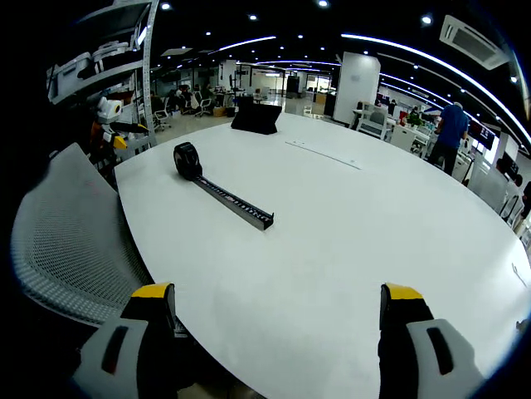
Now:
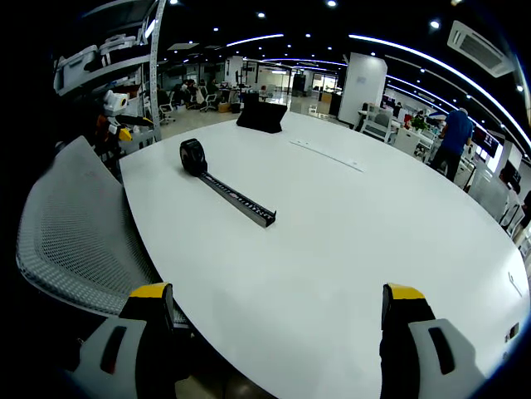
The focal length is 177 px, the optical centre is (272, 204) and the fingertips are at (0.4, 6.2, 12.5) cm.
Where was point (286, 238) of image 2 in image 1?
[285, 240]
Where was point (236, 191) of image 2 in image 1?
[232, 194]
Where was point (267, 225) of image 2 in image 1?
[265, 227]
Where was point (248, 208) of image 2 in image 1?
[245, 211]
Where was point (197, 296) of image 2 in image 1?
[194, 304]
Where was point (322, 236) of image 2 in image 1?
[322, 236]
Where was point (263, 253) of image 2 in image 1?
[262, 256]
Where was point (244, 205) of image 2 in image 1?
[240, 208]
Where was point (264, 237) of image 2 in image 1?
[262, 239]
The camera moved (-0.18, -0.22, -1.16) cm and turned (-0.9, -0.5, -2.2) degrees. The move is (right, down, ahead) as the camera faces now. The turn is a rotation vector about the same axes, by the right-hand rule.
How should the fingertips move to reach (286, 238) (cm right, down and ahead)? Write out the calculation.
Same point in image 1: (285, 240)
Lens distortion: small
Without the rotation = (285, 240) rotated by (0.9, 0.5, 2.2) degrees = (285, 238)
Shift in x = 285 − 286 = -1 px, too small to triangulate
Estimated depth ≈ 29.4 cm
Right of the camera ≈ 2.5 cm
Down from the camera ≈ 5.9 cm
Offset = (right, down, depth) − fingertips = (2.5, 5.9, 29.4) − (0.4, 6.2, 12.5) = (2.1, -0.3, 16.9) cm
Between the fingers? no
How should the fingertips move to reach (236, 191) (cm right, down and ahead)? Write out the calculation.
Same point in image 1: (232, 194)
Lens distortion: small
Without the rotation = (232, 194) rotated by (0.9, 0.5, 2.2) degrees = (234, 190)
Shift in x = 234 − 236 = -2 px, too small to triangulate
Estimated depth ≈ 36.5 cm
Right of the camera = (x − centre x) × depth / focal length = (236 − 272) × 36.5 / 177 = -7.4 cm
Down from the camera = (y − centre y) × depth / focal length = (191 − 204) × 36.5 / 177 = -2.7 cm
Offset = (right, down, depth) − fingertips = (-7.4, -2.7, 36.5) − (0.4, 6.2, 12.5) = (-7.8, -8.9, 24.0) cm
Between the fingers? no
